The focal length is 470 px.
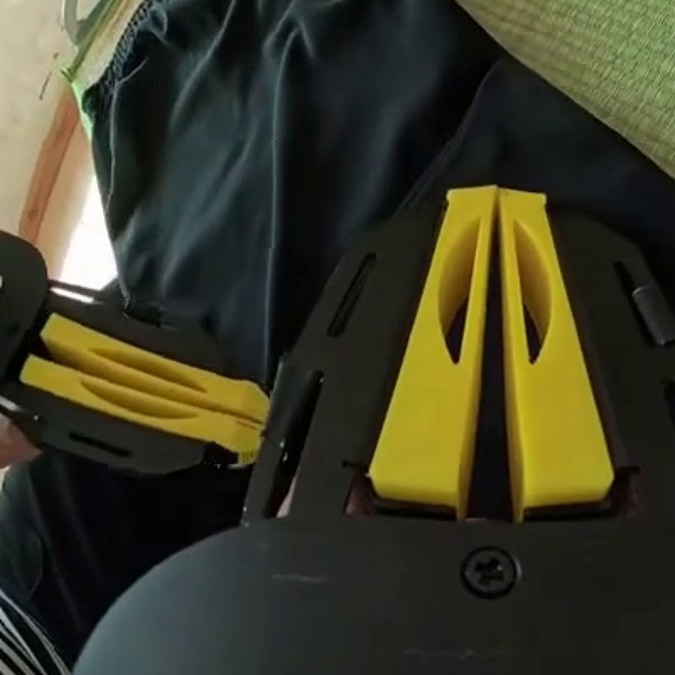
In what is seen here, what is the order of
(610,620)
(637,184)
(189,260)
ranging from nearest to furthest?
1. (610,620)
2. (637,184)
3. (189,260)

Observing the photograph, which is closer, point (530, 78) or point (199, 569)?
point (199, 569)

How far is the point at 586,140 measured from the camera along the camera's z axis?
6.82 inches

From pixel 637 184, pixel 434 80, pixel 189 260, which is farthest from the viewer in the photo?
pixel 189 260

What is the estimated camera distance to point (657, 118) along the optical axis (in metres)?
0.164

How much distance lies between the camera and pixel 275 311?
11.99 inches

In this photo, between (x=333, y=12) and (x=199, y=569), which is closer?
(x=199, y=569)

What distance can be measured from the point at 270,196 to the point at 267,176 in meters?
0.016

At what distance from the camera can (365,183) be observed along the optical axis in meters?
0.259

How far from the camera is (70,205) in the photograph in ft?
9.371

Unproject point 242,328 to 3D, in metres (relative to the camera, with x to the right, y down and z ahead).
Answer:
(-0.068, -0.005, 0.346)

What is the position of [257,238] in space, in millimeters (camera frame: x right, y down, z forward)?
(-59, -67, 339)

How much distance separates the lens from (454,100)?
0.217 metres

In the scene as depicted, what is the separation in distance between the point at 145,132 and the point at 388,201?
1.093 feet

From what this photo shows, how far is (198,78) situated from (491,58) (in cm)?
30.1

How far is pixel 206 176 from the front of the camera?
39.1cm

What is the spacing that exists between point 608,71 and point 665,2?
5.0 centimetres

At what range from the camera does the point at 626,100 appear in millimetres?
173

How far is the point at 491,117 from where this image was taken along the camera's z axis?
20.2cm

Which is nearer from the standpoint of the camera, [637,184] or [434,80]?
[637,184]

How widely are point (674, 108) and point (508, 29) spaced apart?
4.31 inches

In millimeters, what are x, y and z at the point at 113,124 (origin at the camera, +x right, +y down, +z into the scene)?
(-252, -204, 463)

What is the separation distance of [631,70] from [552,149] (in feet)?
0.202
